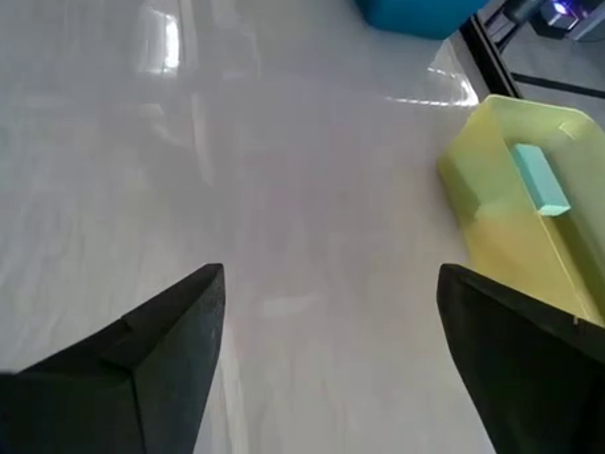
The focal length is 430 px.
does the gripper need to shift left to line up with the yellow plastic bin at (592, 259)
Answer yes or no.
No
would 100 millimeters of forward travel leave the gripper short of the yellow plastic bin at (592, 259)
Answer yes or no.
Yes
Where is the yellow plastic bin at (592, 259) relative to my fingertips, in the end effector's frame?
Right: 242 millimeters, down: 103 millimeters and forward: 220 millimeters
